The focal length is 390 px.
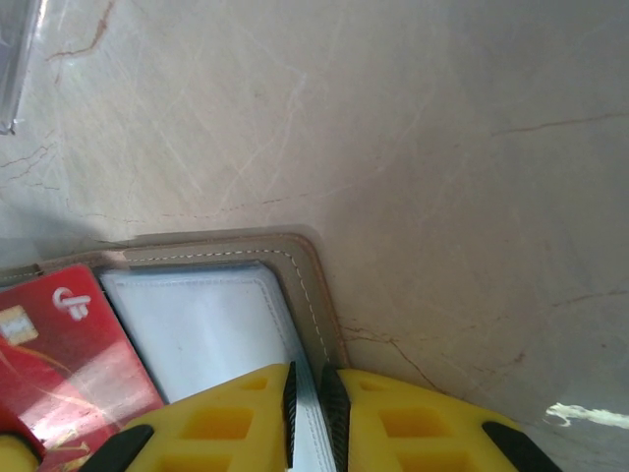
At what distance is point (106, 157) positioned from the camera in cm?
9.8

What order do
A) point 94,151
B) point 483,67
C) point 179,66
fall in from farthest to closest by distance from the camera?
point 94,151
point 179,66
point 483,67

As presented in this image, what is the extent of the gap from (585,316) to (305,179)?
0.169 feet

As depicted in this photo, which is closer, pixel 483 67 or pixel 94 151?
pixel 483 67

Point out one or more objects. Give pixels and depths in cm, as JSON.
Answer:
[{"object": "card holder", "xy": [314, 287], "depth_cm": 8.3}, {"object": "red card", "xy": [61, 366], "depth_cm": 11.5}]

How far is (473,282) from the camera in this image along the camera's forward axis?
0.07m

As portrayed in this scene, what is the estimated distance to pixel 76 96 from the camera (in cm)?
9.3

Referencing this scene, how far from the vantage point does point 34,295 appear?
107 millimetres

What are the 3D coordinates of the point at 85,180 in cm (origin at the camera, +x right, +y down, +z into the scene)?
(-6.2, -1.6, 10.7)

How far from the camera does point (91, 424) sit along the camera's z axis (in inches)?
5.03

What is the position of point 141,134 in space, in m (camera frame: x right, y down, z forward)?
(-0.039, -0.024, 0.088)

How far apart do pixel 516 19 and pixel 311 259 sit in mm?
52

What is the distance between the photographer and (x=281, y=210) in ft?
0.26

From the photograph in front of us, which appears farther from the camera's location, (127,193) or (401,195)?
(127,193)

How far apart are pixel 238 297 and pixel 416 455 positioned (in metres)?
0.05

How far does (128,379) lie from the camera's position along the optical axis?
0.410 ft

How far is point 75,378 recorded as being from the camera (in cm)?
11.8
